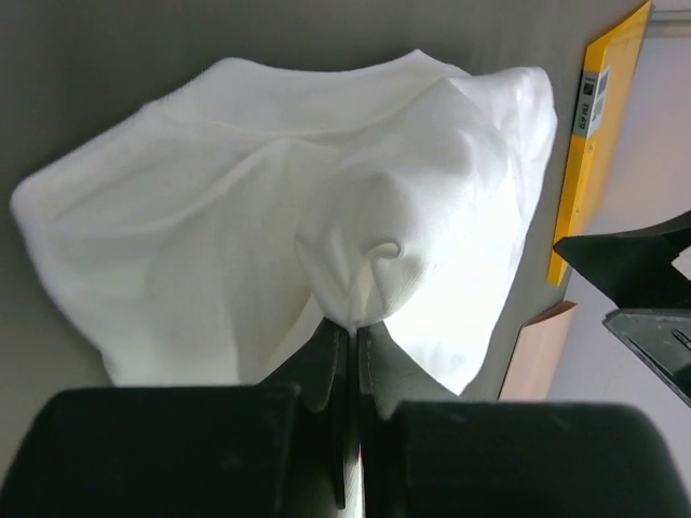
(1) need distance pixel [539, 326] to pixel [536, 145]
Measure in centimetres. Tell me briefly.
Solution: Best guess: 45.7 cm.
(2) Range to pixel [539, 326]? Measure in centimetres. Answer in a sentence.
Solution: The camera is 63.1 cm from pixel [539, 326].
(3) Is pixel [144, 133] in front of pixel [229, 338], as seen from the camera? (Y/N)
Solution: Y
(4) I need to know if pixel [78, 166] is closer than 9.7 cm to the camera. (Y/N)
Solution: N
